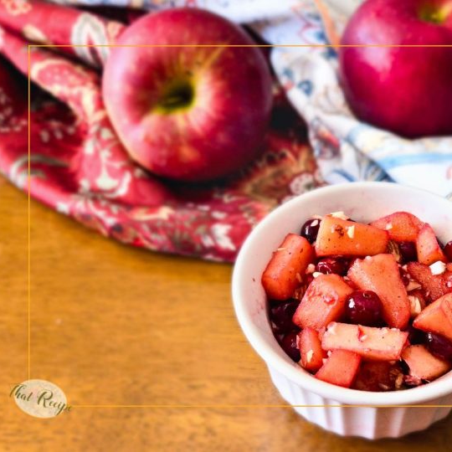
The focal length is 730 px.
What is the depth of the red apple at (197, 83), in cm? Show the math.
Opposite edges: (186, 7), (186, 180)
Actual span: about 11.5 cm
Apparent span = 180 - 7 = 173 px
Distance from the camera = focal length * actual span / apparent span = 730 * 11.5 / 173 = 48.5 cm
